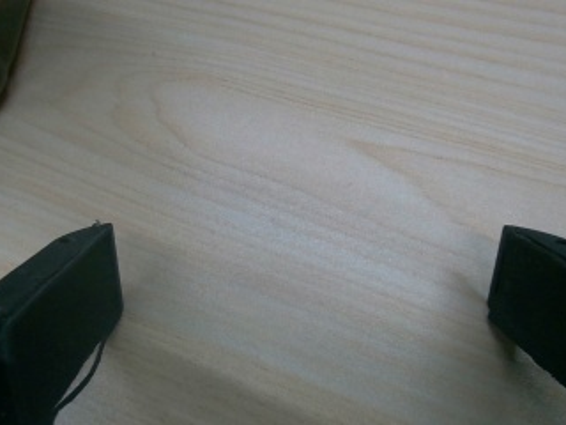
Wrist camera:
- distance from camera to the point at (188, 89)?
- Roughly 13.2 cm from the viewpoint.
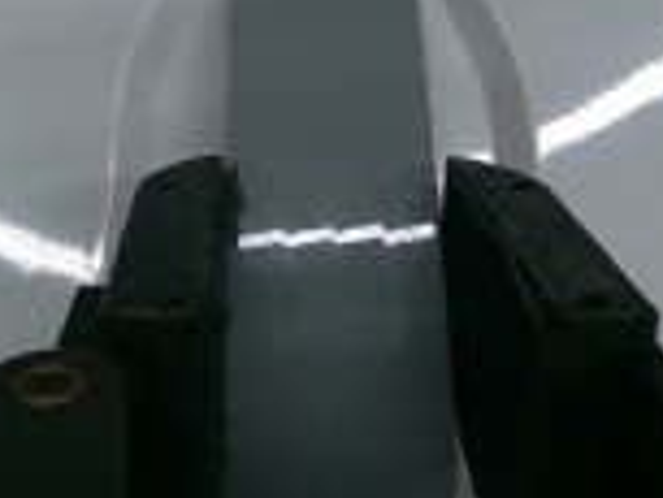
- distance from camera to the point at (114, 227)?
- Roughly 13.4 cm from the viewpoint.
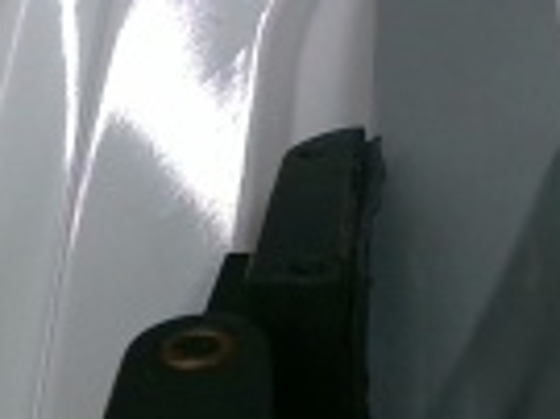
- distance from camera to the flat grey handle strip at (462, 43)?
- Roughly 10.1 cm from the viewpoint.
